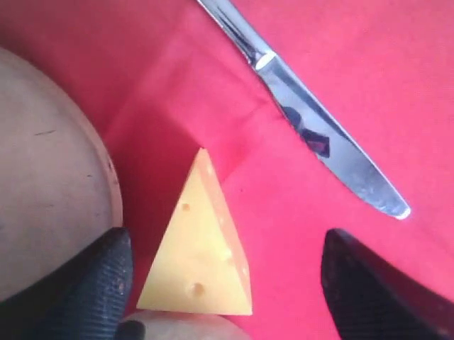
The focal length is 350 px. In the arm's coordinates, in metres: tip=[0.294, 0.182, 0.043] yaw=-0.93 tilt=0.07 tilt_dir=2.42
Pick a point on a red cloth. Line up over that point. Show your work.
Red cloth: pixel (164, 86)
Where the gripper would land: (229, 199)
Gap right in the image ≈ -0.030 m
Gap up in the image ≈ 0.045 m
Image right, in the arm's axes = (cos(yaw), sin(yaw)) = (cos(-0.93), sin(-0.93)) = (0.598, -0.802)
Image up, in the arm's axes = (-sin(yaw), cos(yaw)) = (0.802, 0.598)
Move = gap right × image right + gap up × image up = -0.030 × (0.598, -0.802) + 0.045 × (0.802, 0.598) = (0.018, 0.051) m
Goal = tip + move = (0.294, 0.182) + (0.018, 0.051) = (0.312, 0.233) m
Length of the move = √(0.018² + 0.051²) = 0.054 m
Lined up before the move (within 0.02 m)? 0.054 ≥ 0.02, so no
